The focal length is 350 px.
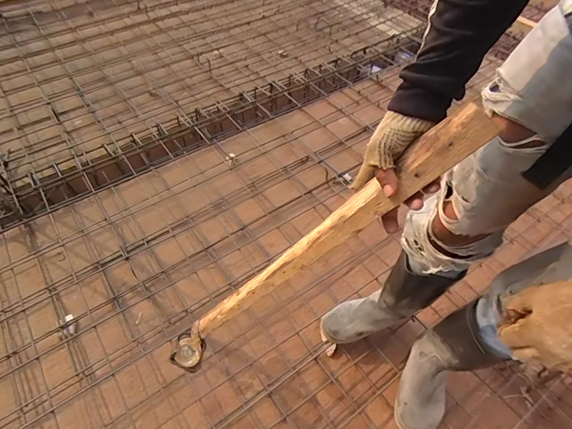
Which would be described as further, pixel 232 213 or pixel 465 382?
pixel 232 213

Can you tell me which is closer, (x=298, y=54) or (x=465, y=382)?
(x=465, y=382)

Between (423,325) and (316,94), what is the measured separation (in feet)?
4.281

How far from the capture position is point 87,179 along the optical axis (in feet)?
4.466

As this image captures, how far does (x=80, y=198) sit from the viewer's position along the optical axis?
136.6 centimetres

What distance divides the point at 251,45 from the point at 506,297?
7.115ft

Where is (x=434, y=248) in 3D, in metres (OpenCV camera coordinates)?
(0.273, 0.063, 0.687)

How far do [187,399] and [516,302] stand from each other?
2.716 ft

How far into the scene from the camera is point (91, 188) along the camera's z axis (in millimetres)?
1384

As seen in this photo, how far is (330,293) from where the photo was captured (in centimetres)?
118.9

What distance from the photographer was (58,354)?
0.979 meters

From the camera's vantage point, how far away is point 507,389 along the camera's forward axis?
1.047m

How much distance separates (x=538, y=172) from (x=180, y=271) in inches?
39.59

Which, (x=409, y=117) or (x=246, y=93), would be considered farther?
(x=246, y=93)

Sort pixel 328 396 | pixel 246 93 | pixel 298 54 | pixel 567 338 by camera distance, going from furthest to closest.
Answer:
pixel 298 54 → pixel 246 93 → pixel 328 396 → pixel 567 338

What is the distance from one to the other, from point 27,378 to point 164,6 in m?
2.461

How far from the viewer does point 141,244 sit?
1228 millimetres

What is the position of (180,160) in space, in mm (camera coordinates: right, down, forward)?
(-463, -238, 1509)

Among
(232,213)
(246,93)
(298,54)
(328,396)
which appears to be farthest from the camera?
(298,54)

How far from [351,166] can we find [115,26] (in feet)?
6.289

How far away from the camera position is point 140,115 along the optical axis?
169.4 centimetres

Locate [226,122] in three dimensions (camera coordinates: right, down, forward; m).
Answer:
(-0.290, -0.446, 1.691)

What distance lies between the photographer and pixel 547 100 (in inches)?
19.38
